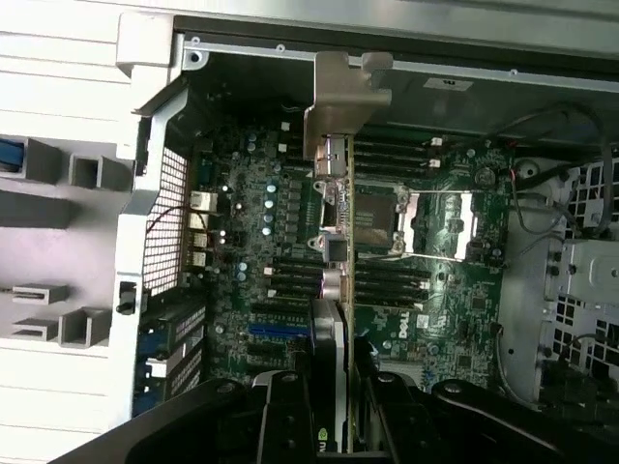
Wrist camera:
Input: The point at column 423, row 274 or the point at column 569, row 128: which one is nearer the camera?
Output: point at column 569, row 128
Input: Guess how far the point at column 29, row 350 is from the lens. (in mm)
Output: 393
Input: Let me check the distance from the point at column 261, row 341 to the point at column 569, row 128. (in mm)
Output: 329
